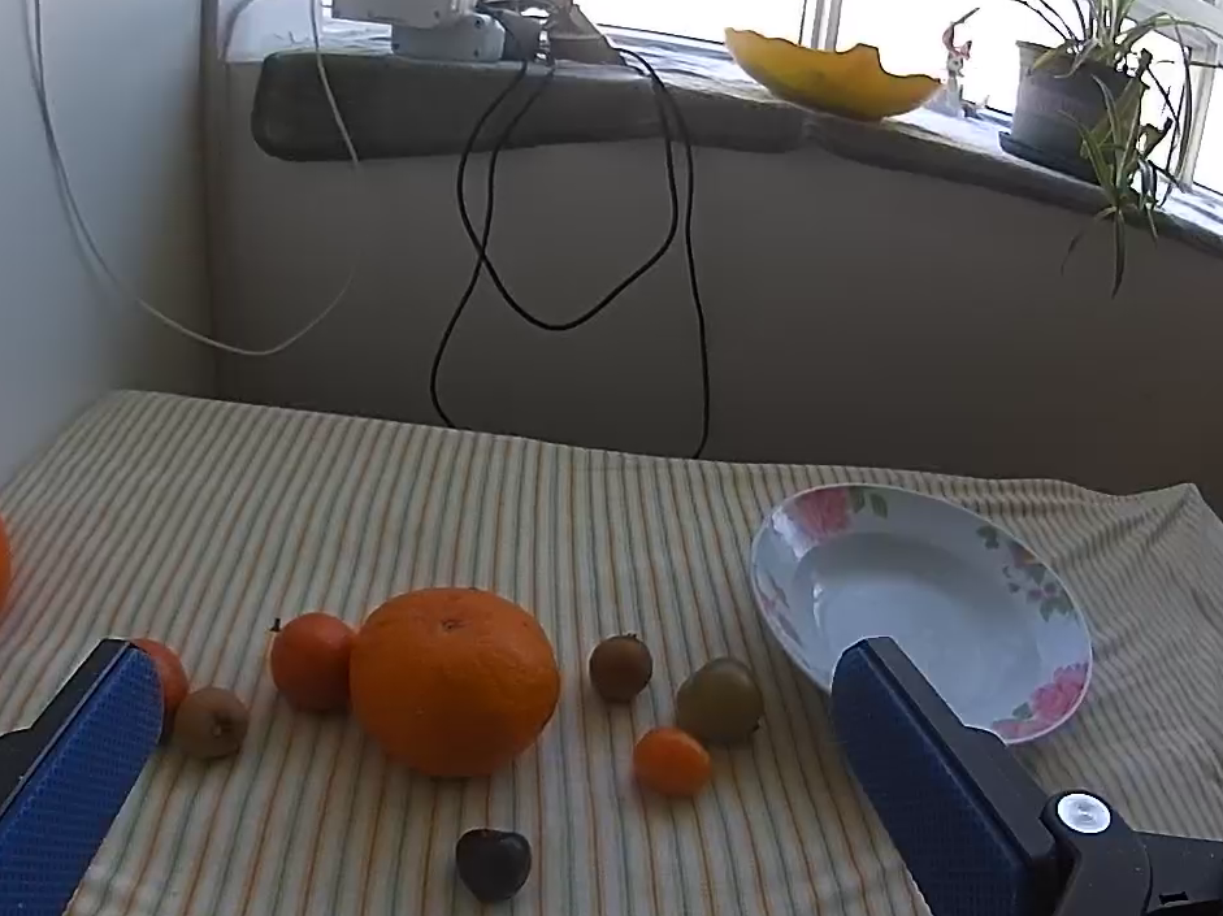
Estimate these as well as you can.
Imagine arms parked at each side of the frame. Which arm, right or left, would need to stretch less to reach the floral plate at (850, 560)?
1: left 2: right
=> 2
Suppose the image is rotated 180 degrees. Which of the medium orange at (452, 672) or the dark fruit at (489, 854) would end up nearer the bottom edge?
1: the medium orange 2: the dark fruit
=> 1
If someone viewed this photo upside down, would the medium orange at (452, 672) look higher than the dark fruit at (489, 854) to them?
1: no 2: yes
=> 1
If a curtain were drawn across the photo starting from the left edge, would the floral plate at (850, 560) be hidden before the centre is?
1: yes 2: no
=> 2
